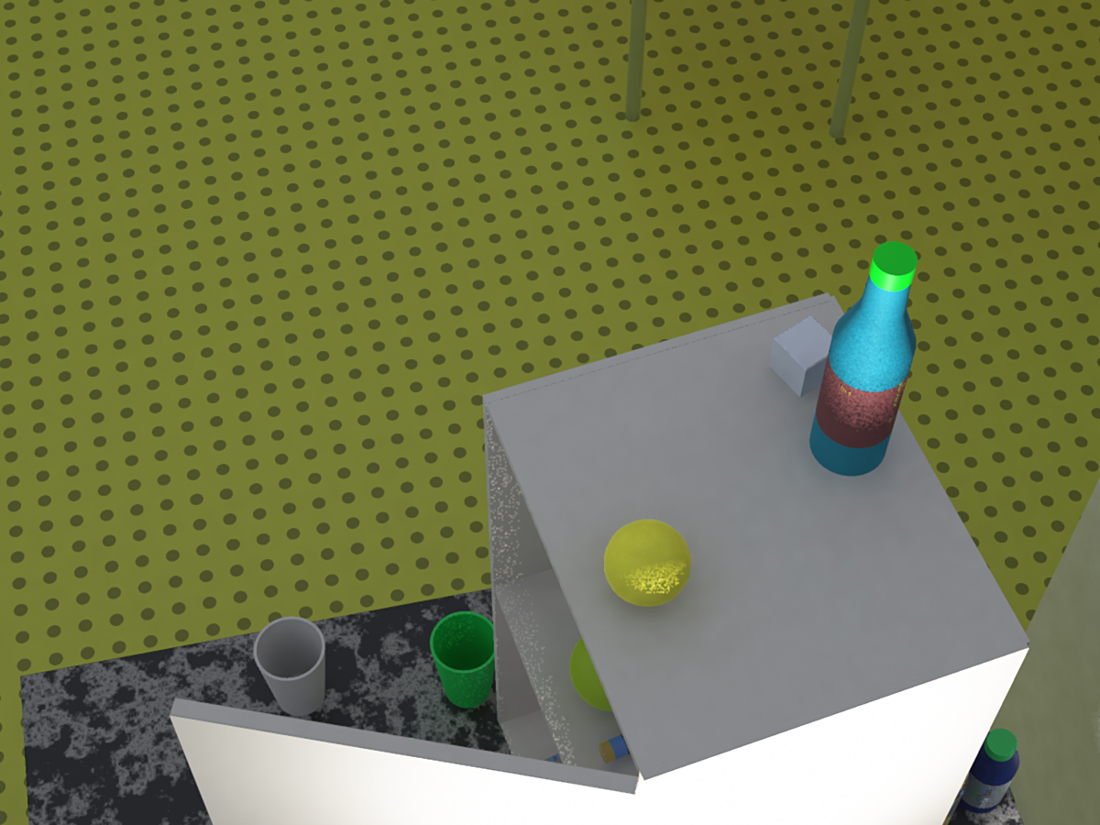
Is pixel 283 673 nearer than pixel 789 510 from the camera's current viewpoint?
No

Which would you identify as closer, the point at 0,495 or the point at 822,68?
the point at 0,495

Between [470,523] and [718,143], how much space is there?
0.925m

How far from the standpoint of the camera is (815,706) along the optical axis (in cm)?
131.1

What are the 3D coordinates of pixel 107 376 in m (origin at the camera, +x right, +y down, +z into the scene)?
(-0.746, -0.061, 3.099)

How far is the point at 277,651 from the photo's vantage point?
194.8 centimetres

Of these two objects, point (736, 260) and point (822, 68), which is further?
point (822, 68)

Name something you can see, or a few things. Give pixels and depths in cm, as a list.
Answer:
- bottle [991, 772]: 183.9 cm

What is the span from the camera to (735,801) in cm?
138.1

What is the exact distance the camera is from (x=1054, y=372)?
3.112 m

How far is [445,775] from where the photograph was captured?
130.6 cm

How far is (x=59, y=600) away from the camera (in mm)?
2861

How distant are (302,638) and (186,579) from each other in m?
0.992

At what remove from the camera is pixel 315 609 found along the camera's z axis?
112.41 inches

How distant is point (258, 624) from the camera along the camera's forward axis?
2840mm

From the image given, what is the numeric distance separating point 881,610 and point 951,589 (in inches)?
2.23

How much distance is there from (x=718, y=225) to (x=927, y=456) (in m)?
0.583

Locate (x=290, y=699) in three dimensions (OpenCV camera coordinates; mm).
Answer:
(-273, 302, 1928)
